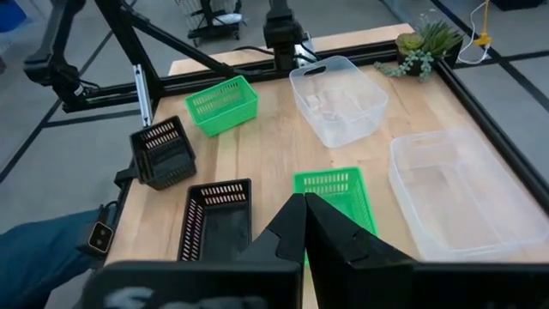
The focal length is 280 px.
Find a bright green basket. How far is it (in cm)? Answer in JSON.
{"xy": [221, 104], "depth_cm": 68.6}
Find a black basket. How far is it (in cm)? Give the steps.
Location: (216, 232)
Endpoints: (184, 220), (250, 220)
Size in the image = 250 - 184 = 66 px
Actual size ≈ 10.8 cm
Distance = focal length · actual size / size in the image = 280 · 10.8 / 66 = 45.8 cm
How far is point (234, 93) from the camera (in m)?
0.69
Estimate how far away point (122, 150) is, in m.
1.77
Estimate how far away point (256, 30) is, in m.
2.35
